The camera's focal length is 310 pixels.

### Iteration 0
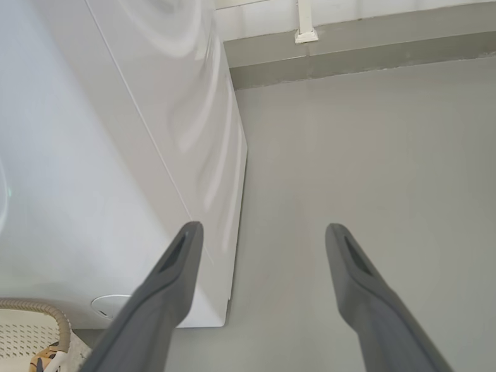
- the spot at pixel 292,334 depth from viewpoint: 39 centimeters
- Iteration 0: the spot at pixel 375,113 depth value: 69 centimeters

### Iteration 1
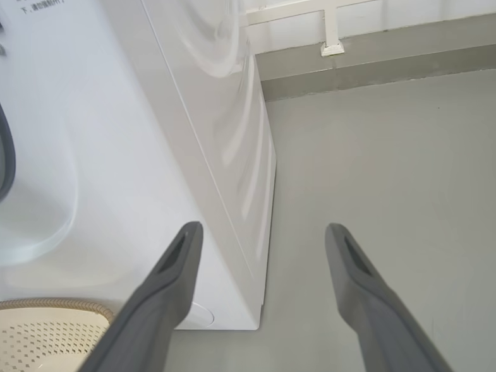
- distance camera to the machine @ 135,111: 20 centimeters
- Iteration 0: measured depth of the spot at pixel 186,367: 39 centimeters

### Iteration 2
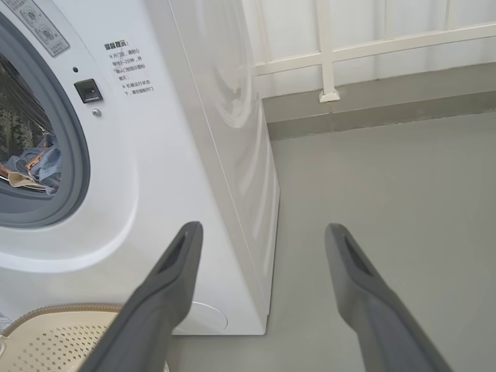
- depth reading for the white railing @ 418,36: 87 centimeters

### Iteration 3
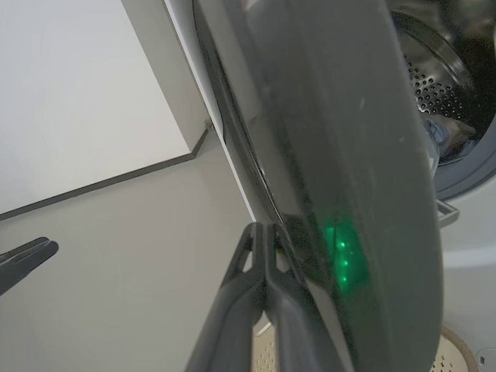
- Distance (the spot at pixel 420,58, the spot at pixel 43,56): 157 centimeters
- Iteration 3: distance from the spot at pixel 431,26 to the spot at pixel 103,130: 150 centimeters
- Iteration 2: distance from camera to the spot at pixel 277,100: 108 centimeters
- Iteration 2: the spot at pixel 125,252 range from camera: 41 centimeters
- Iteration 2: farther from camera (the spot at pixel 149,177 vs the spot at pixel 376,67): the spot at pixel 376,67
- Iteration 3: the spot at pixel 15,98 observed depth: 151 centimeters
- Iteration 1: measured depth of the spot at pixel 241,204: 39 centimeters
